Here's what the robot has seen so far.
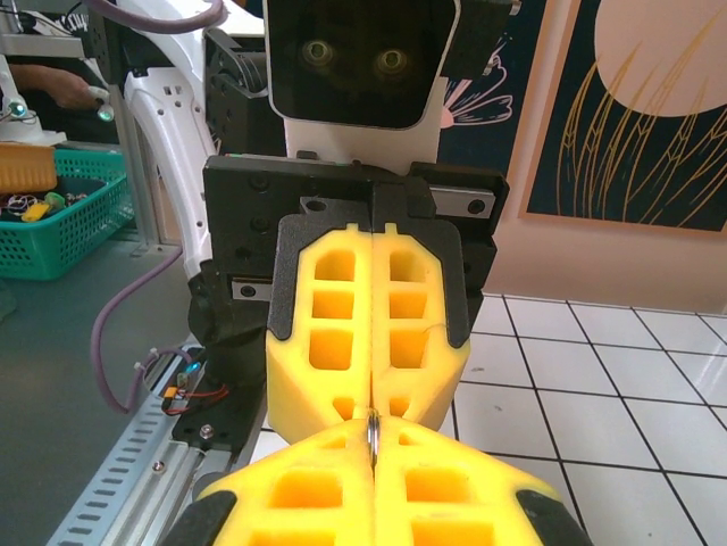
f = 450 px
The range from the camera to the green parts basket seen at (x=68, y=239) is 64.6cm.
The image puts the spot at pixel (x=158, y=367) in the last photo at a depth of 51.5cm.
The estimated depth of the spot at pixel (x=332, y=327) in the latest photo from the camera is 10.8cm.
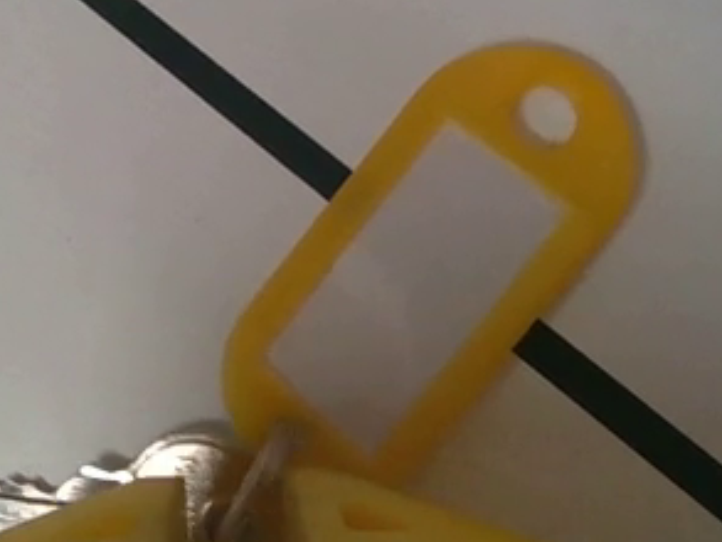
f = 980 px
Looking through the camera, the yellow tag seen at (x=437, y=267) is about 9.8cm away.
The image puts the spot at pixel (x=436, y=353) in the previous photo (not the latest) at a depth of 10.9cm.
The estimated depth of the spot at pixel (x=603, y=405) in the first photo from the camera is 50.6cm.
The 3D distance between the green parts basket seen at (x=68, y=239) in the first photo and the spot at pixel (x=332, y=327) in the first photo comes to 68.6cm.
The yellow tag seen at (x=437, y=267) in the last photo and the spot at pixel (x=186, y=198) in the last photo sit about 2.7cm from each other.
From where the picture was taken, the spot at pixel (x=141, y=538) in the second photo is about 7.7cm away.
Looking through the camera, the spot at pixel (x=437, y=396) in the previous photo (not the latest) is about 10.4cm away.
